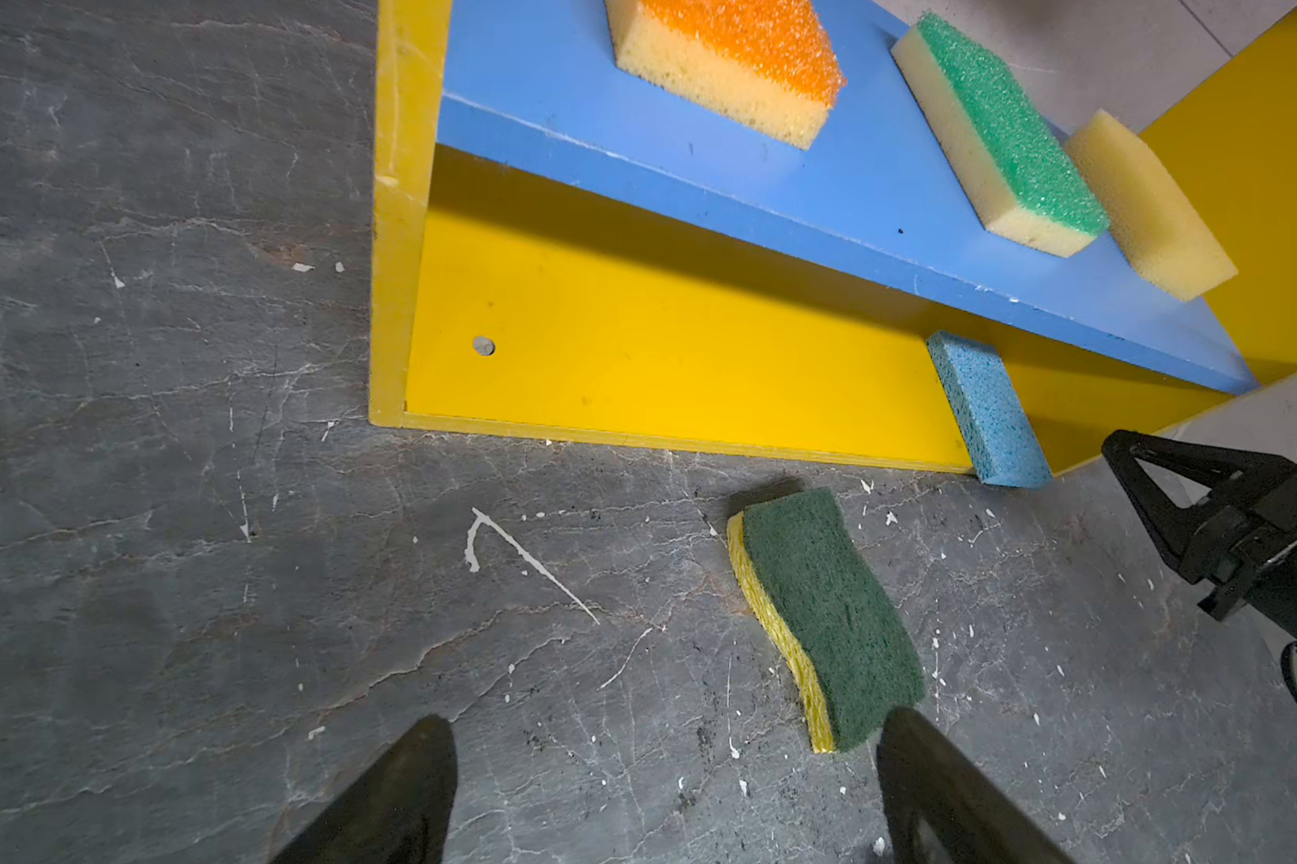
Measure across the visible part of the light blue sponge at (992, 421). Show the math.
Real size ≈ 12.2 cm
Opposite edges: (955, 335), (1020, 486)
Size in the image = √((1020 − 955)² + (486 − 335)²) = 164 px
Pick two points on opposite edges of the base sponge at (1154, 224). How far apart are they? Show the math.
Real size ≈ 11.9 cm
Opposite edges: (1085, 125), (1202, 293)
Size in the image = √((1202 − 1085)² + (293 − 125)²) = 205 px
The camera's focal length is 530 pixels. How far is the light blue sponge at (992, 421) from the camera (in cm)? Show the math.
Distance = focal length × real size ÷ size in the image = 530 × 12.2 ÷ 164 = 39.4 cm
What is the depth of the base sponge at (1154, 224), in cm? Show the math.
Distance = focal length × real size ÷ size in the image = 530 × 11.9 ÷ 205 = 30.8 cm
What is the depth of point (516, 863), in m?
0.181
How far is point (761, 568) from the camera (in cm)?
25.3
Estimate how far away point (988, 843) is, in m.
0.066
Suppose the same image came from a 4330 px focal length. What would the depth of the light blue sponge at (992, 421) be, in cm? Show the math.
Distance = focal length × real size ÷ size in the image = 4330 × 12.2 ÷ 164 = 322.1 cm
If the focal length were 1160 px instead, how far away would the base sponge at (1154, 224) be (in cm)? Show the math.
Distance = focal length × real size ÷ size in the image = 1160 × 11.9 ÷ 205 = 67.3 cm
